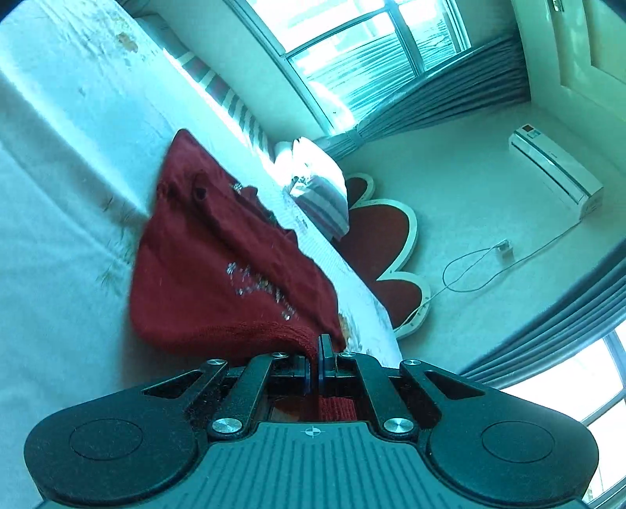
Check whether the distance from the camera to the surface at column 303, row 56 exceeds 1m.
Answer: yes
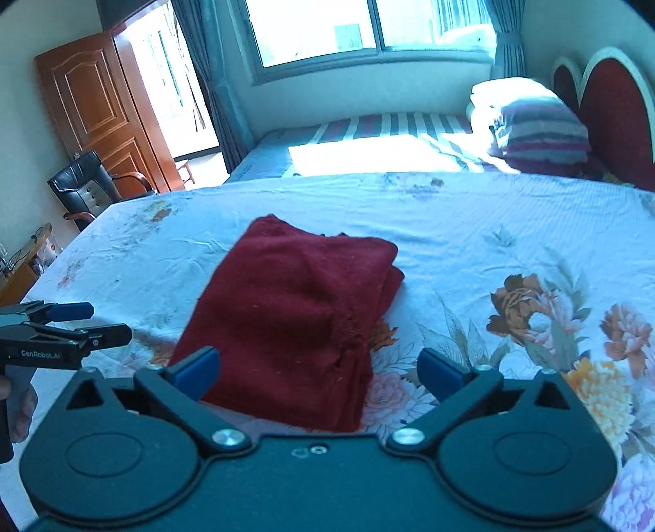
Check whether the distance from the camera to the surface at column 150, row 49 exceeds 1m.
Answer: yes
